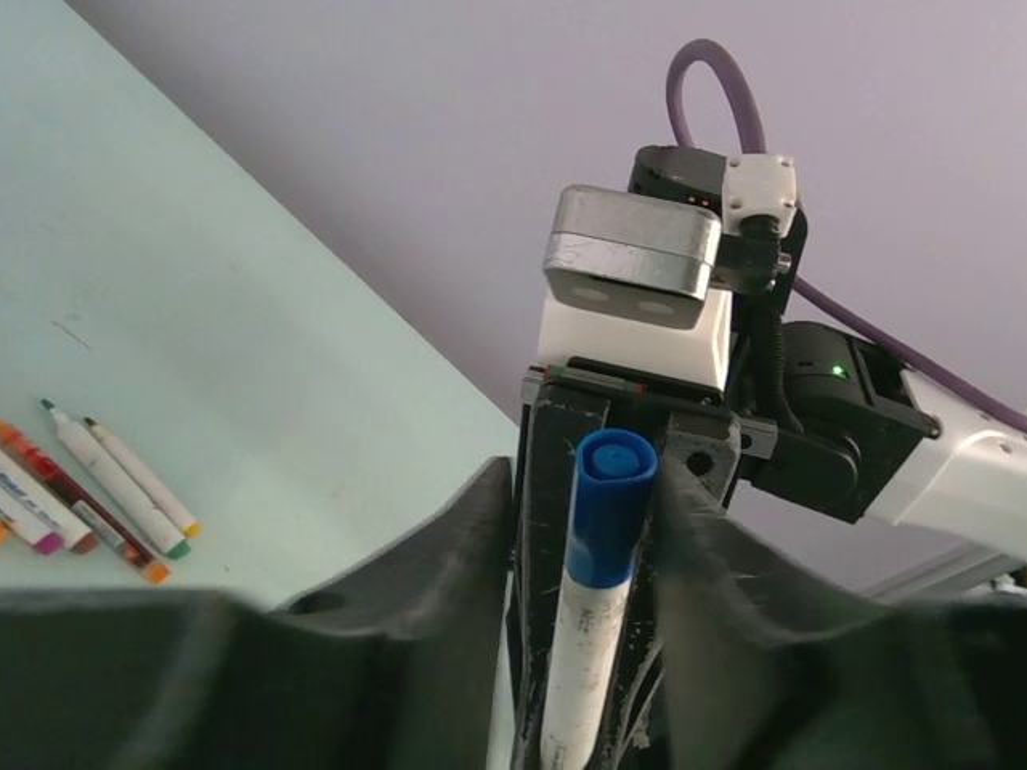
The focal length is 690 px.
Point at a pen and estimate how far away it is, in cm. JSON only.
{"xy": [76, 440], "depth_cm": 36.7}
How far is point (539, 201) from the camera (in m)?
0.623
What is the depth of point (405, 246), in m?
0.664
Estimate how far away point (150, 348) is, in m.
0.439
